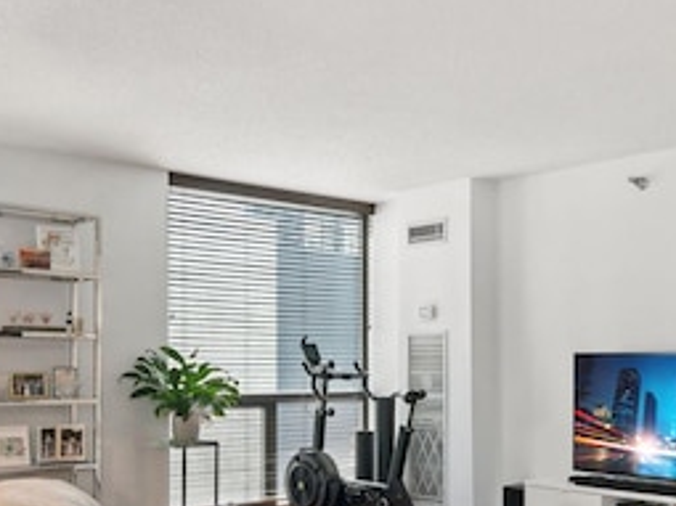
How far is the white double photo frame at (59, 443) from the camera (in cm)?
534.4
